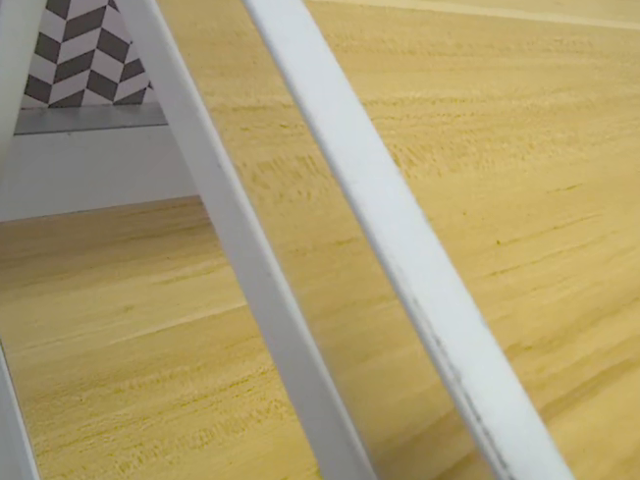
[request] At what distance from the camera does pixel (490,429) appear? Answer in a sentence.
[reply] It's about 8.5 centimetres away.
[request] Estimate depth: pixel (470,290). Tell me briefly.
[reply] Close to 14.0 centimetres.
[request] Range to pixel (308,73)? Tell me briefly.
[reply] 10.2 centimetres, roughly.
[request] I'm wondering how far pixel (490,429) is from pixel (607,322). Tell me briefly.
[reply] Somewhere around 8.7 centimetres.
[request] How far is pixel (58,264) from me, looking through this camera? Answer in a sentence.
[reply] I'd say 28.6 centimetres.
[request] Work out how far pixel (72,460) is from the camera's viewpoint. Answer in a sentence.
[reply] I'd say 25.5 centimetres.
